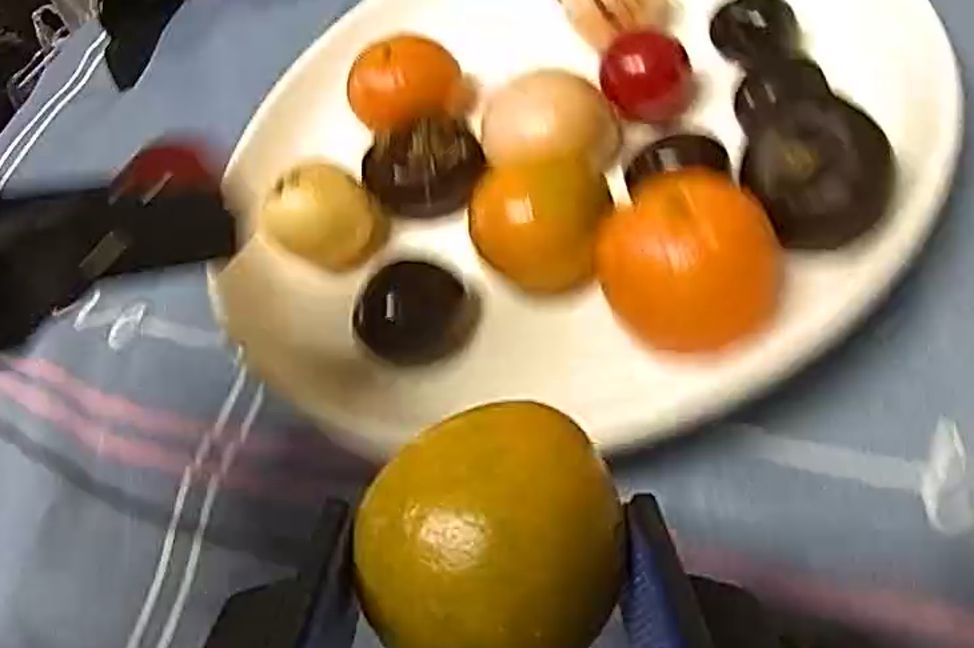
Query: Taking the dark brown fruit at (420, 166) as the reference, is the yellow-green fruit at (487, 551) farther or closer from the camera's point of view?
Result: closer
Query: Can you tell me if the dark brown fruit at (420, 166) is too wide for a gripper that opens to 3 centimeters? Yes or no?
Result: yes
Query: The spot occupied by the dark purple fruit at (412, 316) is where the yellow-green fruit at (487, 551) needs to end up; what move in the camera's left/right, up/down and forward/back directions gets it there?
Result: 2.2 centimeters left; 2.9 centimeters up; 13.0 centimeters forward
